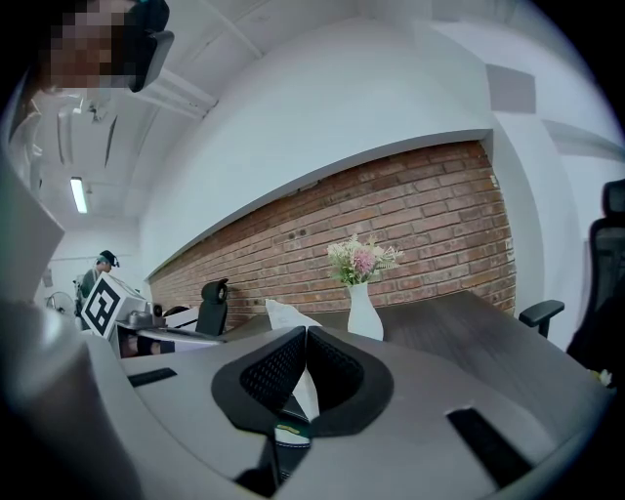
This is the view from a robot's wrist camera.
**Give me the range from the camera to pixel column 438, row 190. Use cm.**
50.5

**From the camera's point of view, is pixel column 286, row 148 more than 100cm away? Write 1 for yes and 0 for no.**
0

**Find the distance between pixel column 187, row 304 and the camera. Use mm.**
1429

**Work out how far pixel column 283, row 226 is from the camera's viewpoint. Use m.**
0.824

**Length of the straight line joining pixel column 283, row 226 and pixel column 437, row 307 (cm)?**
82.8

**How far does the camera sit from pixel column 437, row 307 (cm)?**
44.7

